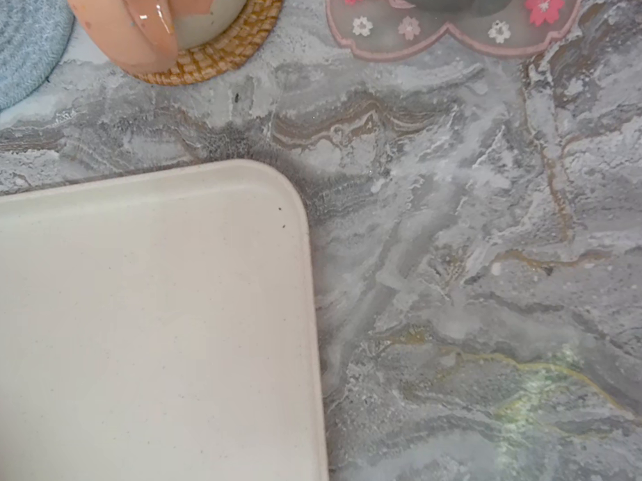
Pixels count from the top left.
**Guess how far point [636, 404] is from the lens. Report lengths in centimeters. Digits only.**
18.1

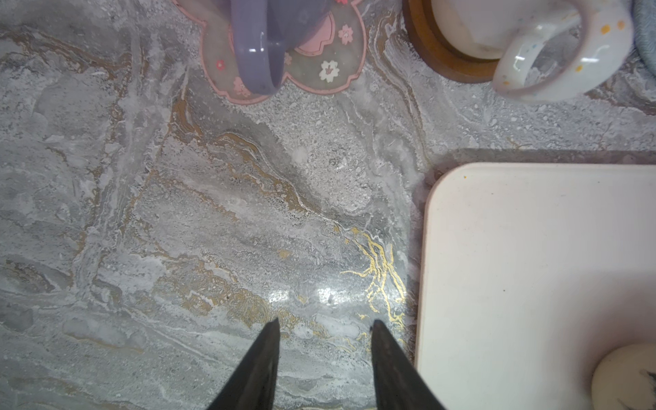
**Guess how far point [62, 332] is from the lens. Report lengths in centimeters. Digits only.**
19.3

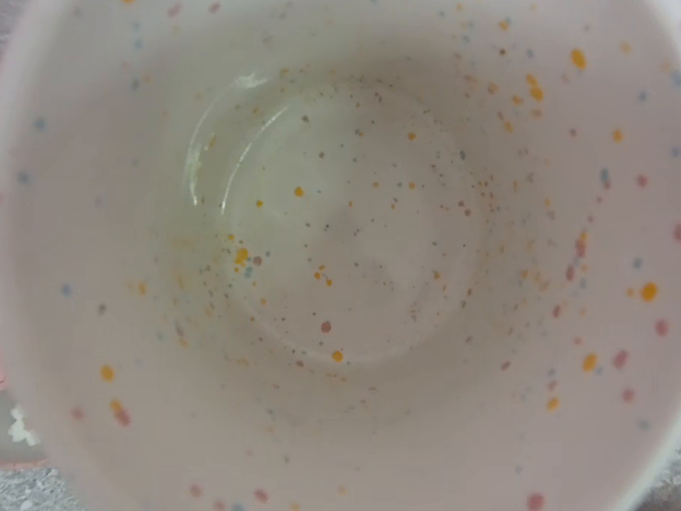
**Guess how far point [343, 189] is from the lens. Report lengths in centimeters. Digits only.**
14.3

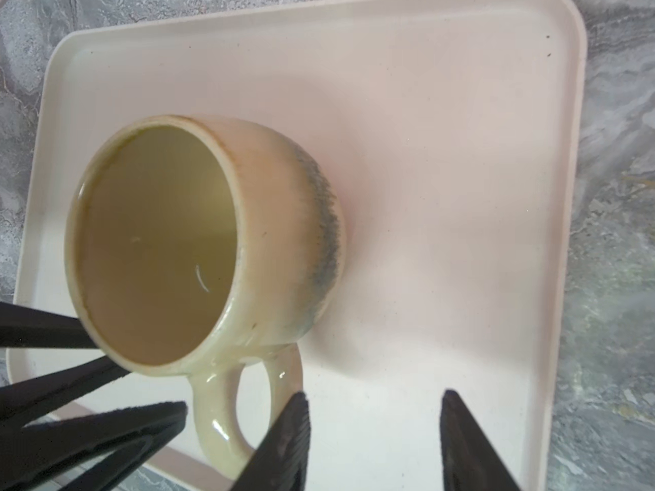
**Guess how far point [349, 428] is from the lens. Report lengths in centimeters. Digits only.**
19.0

